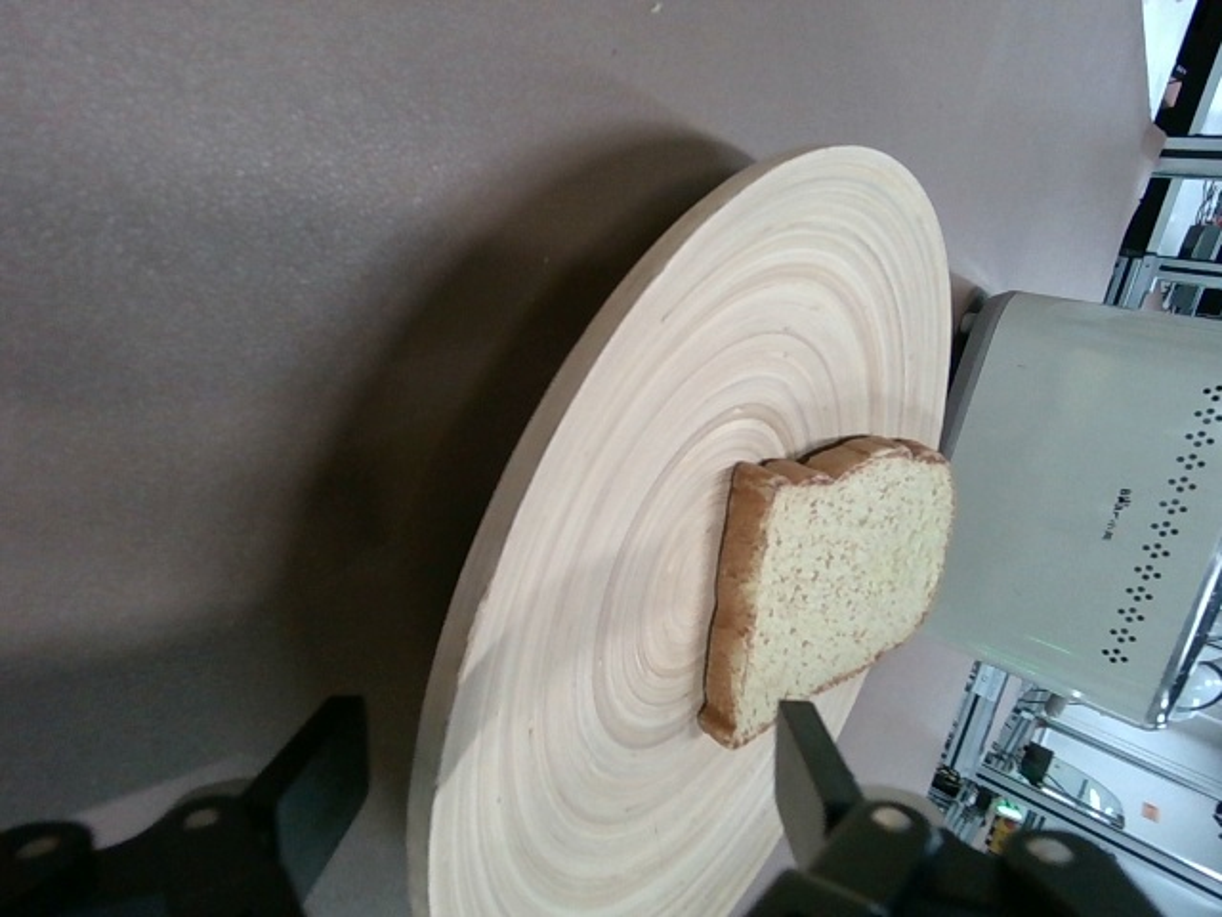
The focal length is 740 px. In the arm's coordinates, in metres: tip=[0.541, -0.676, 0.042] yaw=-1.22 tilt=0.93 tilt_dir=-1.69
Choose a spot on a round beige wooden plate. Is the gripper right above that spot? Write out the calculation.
Round beige wooden plate: at (783, 323)
Going straight down, the gripper lands at: (505, 703)
Offset right in the picture ≈ 0.134 m
Offset up in the picture ≈ 0.061 m
Picture right, in the arm's axes = (cos(yaw), sin(yaw)) = (cos(-1.22), sin(-1.22)) = (0.344, -0.939)
Picture up, in the arm's axes = (-sin(yaw), cos(yaw)) = (0.939, 0.344)
Move = offset right * picture right + offset up * picture up = 0.134 * (0.344, -0.939) + 0.061 * (0.939, 0.344) = (0.103, -0.105) m
New position = tip + move = (0.541, -0.676) + (0.103, -0.105) = (0.644, -0.781) m
Distance to move = sqrt(0.103^2 + (-0.105)^2) = 0.147 m
Lined up (within 0.02 m)? 0.147 >= 0.02, so no
